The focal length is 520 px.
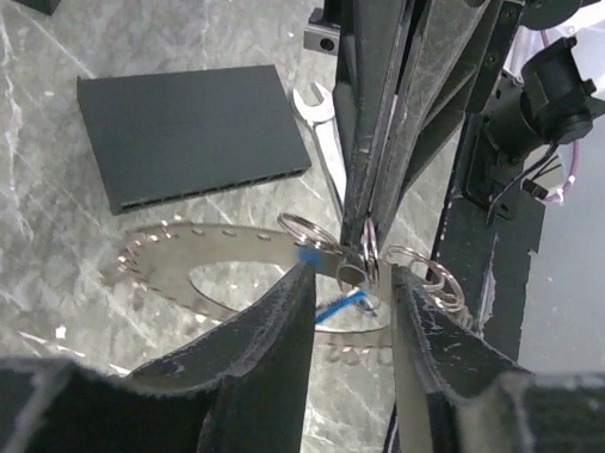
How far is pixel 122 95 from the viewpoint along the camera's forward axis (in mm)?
409

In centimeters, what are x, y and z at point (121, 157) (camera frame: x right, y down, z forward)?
(-13.0, -5.0, 39.4)

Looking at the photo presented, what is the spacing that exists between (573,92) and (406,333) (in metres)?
0.439

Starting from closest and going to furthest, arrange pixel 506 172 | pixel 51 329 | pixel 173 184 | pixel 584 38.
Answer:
pixel 51 329 < pixel 173 184 < pixel 584 38 < pixel 506 172

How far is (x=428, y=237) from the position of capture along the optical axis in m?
0.498

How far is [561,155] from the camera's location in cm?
61.2

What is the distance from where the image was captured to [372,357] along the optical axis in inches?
17.22

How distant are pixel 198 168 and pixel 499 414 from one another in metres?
0.394

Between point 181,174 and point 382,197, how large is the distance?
0.927 feet

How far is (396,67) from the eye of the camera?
5.71 inches

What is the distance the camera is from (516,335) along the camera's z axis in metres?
0.496

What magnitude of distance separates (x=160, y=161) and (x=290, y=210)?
11.4cm

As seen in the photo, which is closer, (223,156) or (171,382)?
(171,382)

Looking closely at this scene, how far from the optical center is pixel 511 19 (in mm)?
166

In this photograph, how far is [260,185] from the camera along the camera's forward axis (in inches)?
17.69

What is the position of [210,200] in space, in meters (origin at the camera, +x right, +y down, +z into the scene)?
(-0.072, -0.021, 0.430)

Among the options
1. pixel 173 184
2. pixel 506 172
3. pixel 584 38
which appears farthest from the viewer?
pixel 506 172

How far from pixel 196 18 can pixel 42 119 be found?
164mm

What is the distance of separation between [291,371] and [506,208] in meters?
0.503

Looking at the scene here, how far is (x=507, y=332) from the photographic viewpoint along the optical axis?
49.2cm

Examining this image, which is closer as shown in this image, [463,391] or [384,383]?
[463,391]

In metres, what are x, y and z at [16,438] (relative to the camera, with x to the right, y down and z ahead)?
(-0.017, 0.013, 0.034)

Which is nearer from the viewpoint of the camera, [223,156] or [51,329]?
[51,329]
